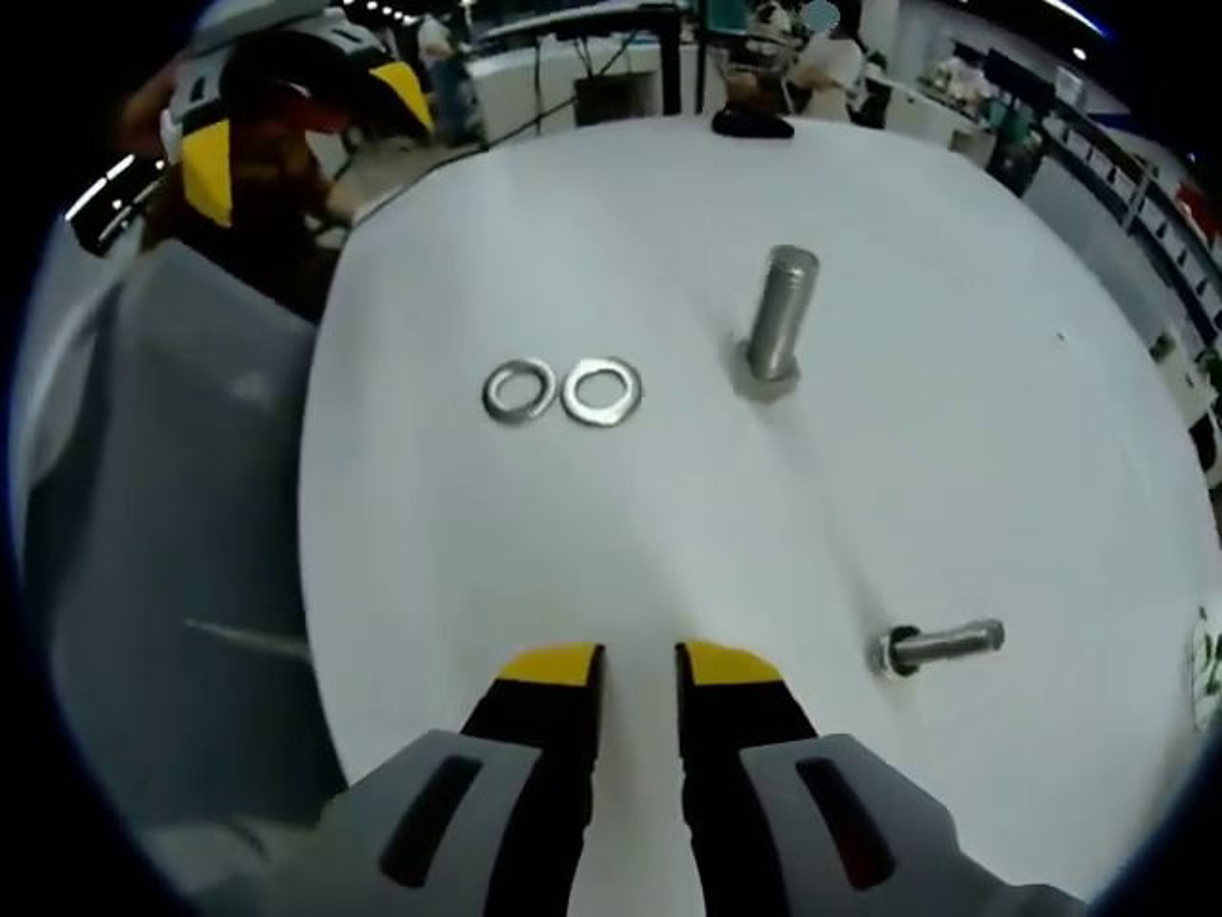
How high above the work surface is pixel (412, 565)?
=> 0.0 cm
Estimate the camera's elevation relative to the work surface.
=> 14.4 cm
